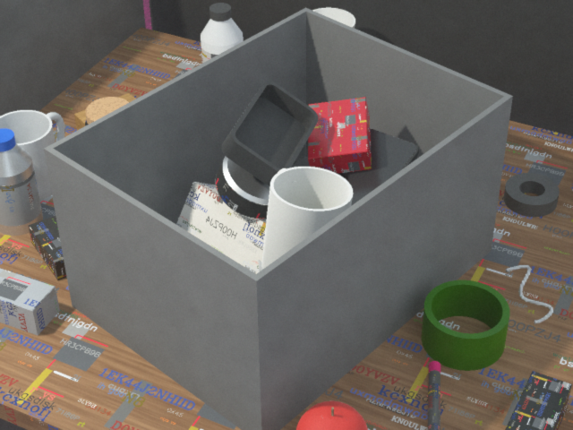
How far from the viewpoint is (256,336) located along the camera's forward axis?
100.9 centimetres

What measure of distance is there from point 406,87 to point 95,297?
1.413 feet

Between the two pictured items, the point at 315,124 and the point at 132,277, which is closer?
the point at 132,277

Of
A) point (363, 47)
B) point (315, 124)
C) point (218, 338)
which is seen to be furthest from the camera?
point (363, 47)

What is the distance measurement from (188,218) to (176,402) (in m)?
0.23

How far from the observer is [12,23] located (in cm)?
147.0

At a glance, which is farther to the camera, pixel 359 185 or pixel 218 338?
pixel 359 185

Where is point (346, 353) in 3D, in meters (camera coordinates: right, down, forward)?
(0.063, 0.145, 1.157)

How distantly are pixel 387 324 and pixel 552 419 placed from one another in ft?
0.69

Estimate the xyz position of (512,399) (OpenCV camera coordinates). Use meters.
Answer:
(0.235, 0.191, 1.146)

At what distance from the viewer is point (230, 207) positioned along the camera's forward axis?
47.56 inches

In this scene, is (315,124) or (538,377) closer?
(538,377)

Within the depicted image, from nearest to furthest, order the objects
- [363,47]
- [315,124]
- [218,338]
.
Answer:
[218,338] < [315,124] < [363,47]

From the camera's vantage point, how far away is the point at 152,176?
1261 millimetres

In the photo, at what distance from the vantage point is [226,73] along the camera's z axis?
4.203 ft

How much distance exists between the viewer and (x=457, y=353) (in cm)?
116.4

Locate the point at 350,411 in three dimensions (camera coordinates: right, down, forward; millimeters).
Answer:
(61, 188, 1055)

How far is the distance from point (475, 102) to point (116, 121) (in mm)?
395

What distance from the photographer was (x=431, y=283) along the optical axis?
1242 mm

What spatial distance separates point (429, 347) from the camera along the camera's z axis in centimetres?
118.9

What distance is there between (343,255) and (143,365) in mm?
273

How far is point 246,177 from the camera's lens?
1202 mm

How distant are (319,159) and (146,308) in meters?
0.26
